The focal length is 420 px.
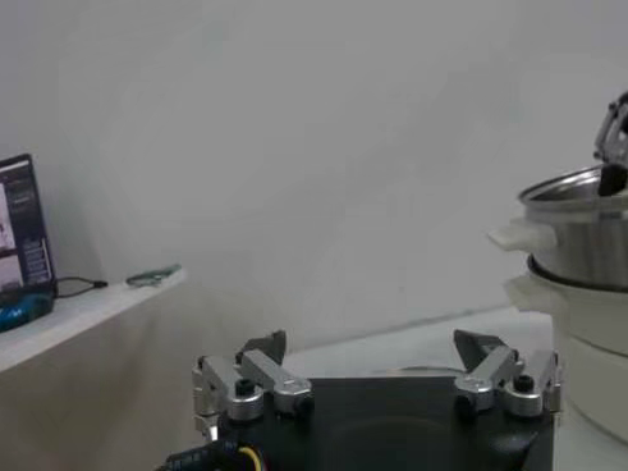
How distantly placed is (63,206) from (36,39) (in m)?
0.313

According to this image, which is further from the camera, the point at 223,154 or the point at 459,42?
the point at 223,154

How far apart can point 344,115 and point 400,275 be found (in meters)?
0.297

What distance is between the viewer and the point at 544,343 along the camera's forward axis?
545mm

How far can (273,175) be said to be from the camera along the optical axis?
0.767 metres

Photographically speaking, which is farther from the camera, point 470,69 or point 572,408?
point 470,69

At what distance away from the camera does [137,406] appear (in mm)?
895

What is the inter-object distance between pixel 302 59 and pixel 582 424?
0.656 meters

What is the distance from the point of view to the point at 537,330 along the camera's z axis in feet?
1.925

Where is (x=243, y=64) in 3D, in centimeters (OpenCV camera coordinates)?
(-12.2, -29.9, 75.1)

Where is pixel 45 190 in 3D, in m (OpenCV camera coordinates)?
(-0.527, -0.089, 0.870)

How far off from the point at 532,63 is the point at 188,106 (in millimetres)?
595

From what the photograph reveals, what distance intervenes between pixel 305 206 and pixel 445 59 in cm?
34.3

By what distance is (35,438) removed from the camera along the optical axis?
959 mm

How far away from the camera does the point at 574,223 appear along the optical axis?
1.045 ft

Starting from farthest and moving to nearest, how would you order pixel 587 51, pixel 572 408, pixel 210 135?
pixel 210 135 > pixel 587 51 > pixel 572 408

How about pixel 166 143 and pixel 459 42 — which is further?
pixel 166 143

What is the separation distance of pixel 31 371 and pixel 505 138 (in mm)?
1056

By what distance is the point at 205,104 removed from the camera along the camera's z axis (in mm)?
776

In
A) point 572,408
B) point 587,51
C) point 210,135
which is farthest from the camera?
point 210,135

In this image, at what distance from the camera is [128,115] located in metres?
0.811

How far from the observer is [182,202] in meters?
0.812

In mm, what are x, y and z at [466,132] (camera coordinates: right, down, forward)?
(255, -172, 684)
